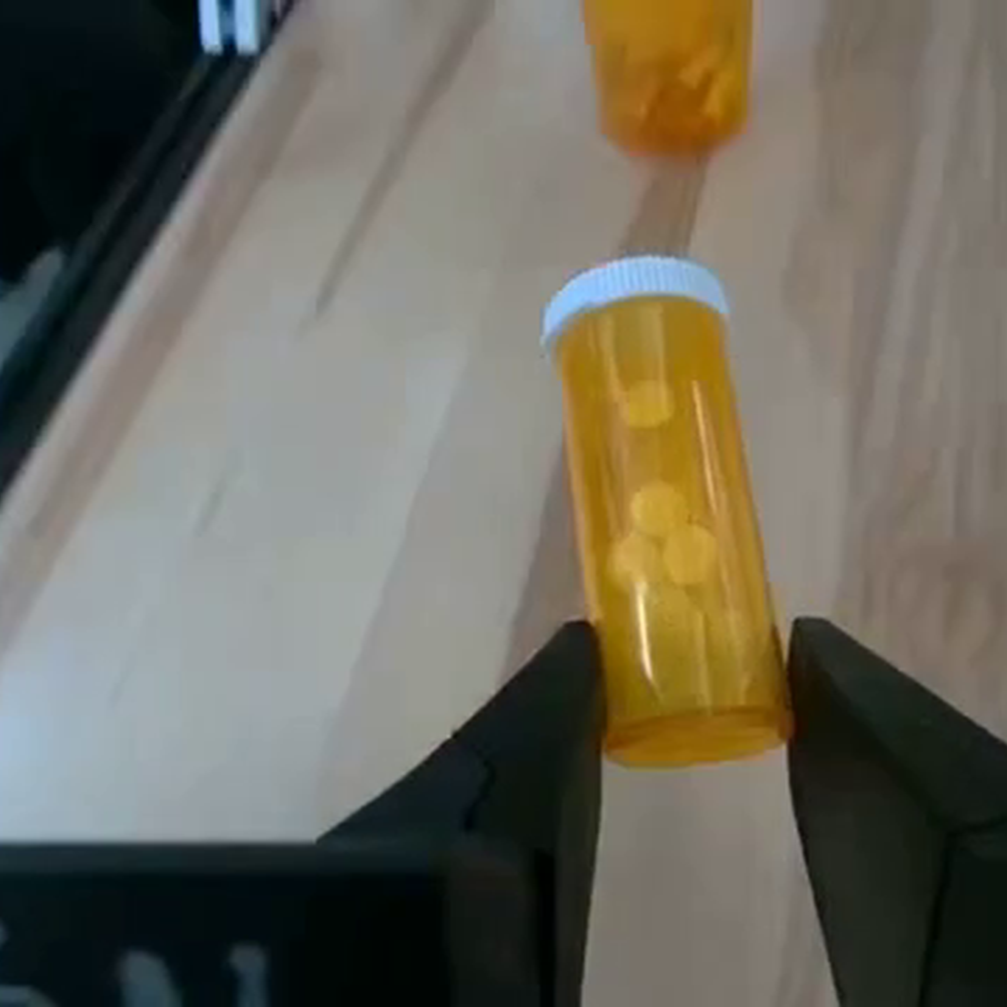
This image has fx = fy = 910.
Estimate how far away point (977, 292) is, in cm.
19.6
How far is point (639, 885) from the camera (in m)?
0.15
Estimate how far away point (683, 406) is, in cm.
11.4
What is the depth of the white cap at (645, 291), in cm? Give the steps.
True size ≈ 2.4 cm
Edge pixels: (546, 312), (715, 278)
Size in the image = √((715 - 546)² + (312 - 278)²) = 172 px
Distance from the camera = focal length × true size / size in the image = 910 × 2.4 / 172 = 12.7 cm
